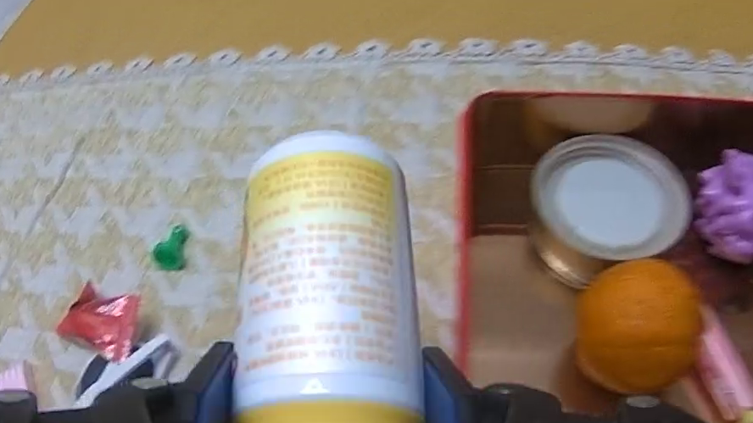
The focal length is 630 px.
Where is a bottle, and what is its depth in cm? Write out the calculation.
Pixel: (324, 261)
Endpoints: (235, 333), (419, 333)
Size in the image = 419 − 235 = 184 px
Physical size ≈ 3.8 cm
Depth = focal length × physical size / size in the image = 630 × 3.8 / 184 = 13.0 cm
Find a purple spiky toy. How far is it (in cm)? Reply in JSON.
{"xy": [744, 206], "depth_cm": 24.0}
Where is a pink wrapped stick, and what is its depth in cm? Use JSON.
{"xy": [727, 375], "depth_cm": 21.6}
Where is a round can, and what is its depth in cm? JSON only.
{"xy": [608, 202], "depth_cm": 27.7}
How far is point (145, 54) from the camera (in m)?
0.463
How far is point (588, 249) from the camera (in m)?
0.260
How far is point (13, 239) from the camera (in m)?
0.361
